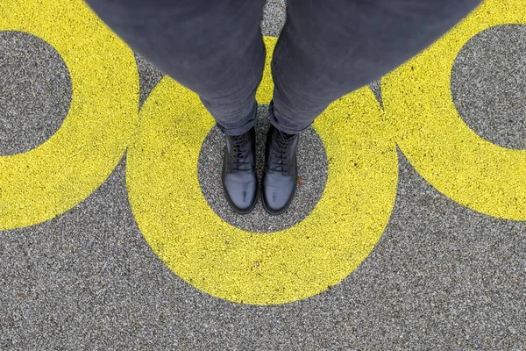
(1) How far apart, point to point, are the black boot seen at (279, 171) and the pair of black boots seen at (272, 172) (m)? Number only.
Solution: 0.022
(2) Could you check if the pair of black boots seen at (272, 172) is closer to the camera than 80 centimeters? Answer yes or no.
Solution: no
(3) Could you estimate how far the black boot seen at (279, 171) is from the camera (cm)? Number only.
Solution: 193.6
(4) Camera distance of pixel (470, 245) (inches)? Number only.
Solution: 77.9
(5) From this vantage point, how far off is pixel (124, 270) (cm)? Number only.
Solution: 194.3
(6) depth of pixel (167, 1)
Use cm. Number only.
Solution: 114.7
